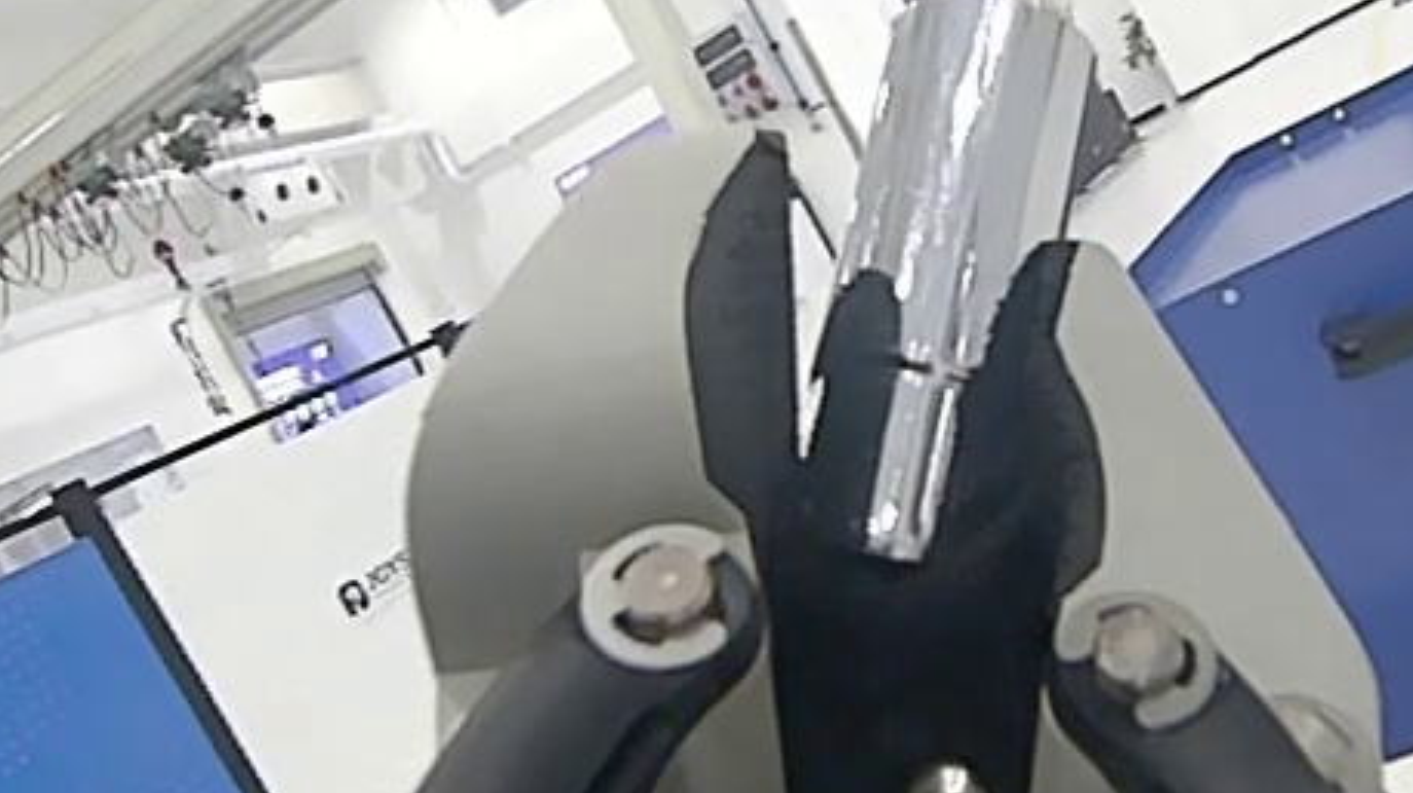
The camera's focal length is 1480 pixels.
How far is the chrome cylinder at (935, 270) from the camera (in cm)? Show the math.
Actual size ~ 1.5 cm
Endpoints: (843, 250), (1008, 287)
Apparent size = sqrt((1008 - 843)**2 + (287 - 250)**2) = 169 px
Distance = focal length * actual size / apparent size = 1480 * 1.5 / 169 = 13.1 cm
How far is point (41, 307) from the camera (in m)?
6.850
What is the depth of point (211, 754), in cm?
333.5
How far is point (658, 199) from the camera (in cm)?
11.9
